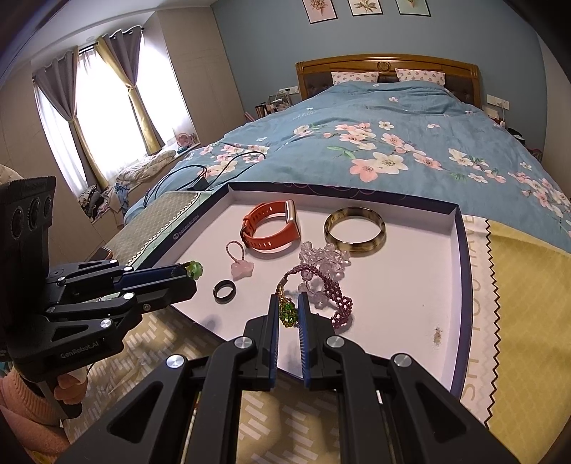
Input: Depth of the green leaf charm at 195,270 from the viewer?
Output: About 6.2 inches.
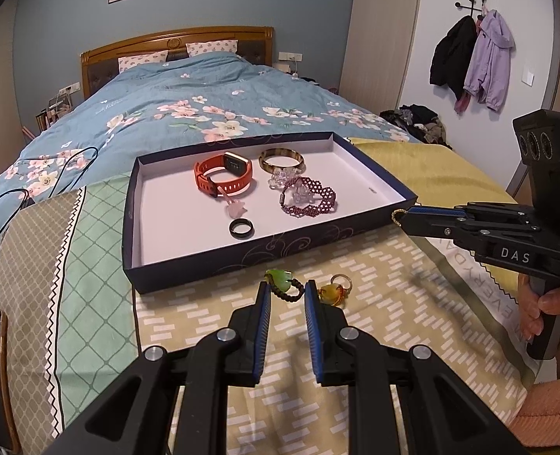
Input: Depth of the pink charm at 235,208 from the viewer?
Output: About 9.4 inches.
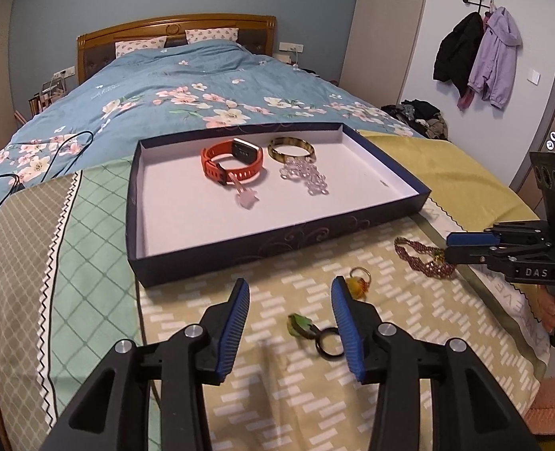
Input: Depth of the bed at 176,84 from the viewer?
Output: About 28.2 inches.
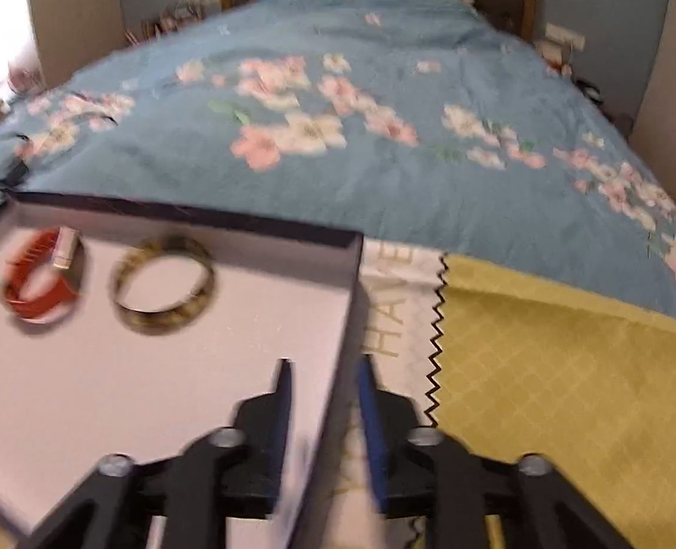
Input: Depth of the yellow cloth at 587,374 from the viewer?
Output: About 6.2 inches.
